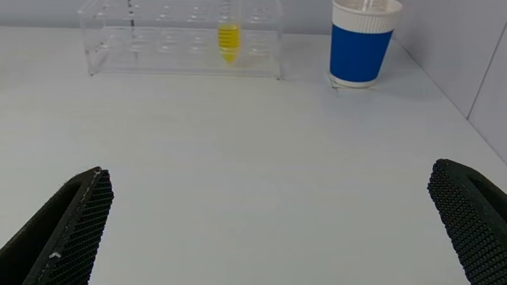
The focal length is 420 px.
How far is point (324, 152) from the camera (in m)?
0.392
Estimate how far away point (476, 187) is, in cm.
10.6
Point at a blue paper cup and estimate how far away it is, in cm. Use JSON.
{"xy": [363, 27], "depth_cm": 45.3}
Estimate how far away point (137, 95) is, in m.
0.476
